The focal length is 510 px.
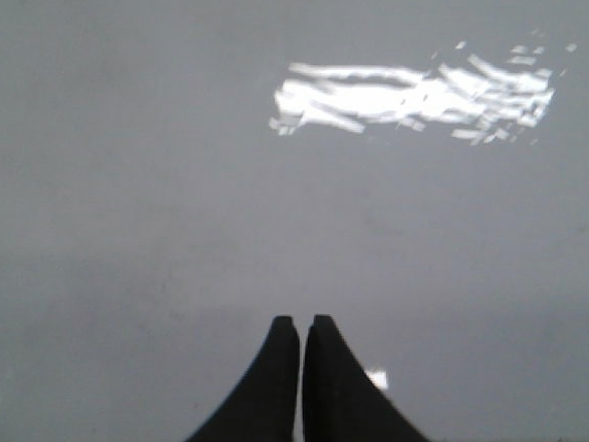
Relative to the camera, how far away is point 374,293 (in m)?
0.20

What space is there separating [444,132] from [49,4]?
0.17m

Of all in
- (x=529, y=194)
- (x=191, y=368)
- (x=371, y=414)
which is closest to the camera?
(x=371, y=414)

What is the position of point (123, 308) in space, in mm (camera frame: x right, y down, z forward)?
(-63, 32, 191)

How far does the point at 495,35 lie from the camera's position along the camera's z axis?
225 millimetres

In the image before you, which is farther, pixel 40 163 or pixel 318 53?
pixel 318 53

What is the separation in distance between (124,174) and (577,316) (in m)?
0.18

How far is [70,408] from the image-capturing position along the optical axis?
0.604ft

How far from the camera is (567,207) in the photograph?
209 millimetres

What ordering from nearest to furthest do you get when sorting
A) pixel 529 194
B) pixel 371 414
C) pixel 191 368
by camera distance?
pixel 371 414, pixel 191 368, pixel 529 194

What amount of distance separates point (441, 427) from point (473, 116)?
12.5 cm

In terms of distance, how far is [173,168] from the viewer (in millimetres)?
200

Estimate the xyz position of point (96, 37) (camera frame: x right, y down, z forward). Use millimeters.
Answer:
(-81, -75, 209)

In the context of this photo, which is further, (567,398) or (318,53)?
(318,53)

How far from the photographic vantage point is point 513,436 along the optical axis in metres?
0.19

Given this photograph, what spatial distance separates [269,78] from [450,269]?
0.11m

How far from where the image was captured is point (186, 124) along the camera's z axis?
0.672 feet

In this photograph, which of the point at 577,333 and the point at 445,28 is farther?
the point at 445,28

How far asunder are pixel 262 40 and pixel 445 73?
0.264ft

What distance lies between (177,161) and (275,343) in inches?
4.79

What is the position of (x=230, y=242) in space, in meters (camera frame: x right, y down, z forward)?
(-0.025, 0.008, 0.196)

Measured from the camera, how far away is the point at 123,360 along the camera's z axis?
188 mm

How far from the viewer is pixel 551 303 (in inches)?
7.86
